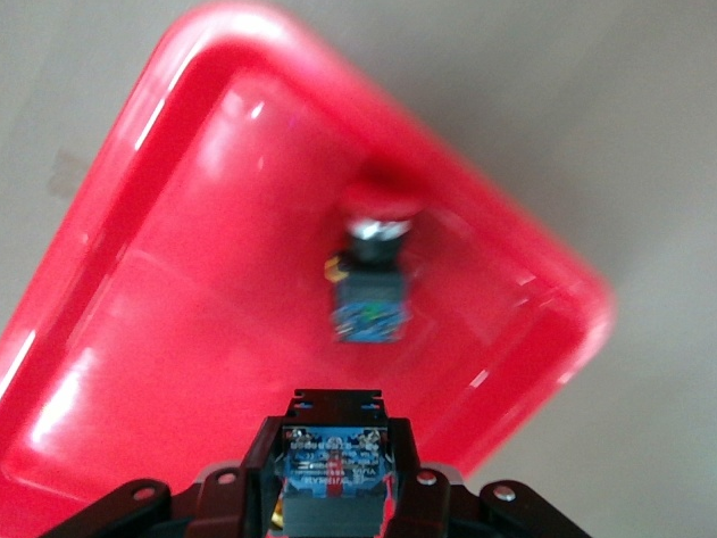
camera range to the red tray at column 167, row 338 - 242 millimetres
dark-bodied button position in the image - column 334, row 485
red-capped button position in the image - column 372, row 276
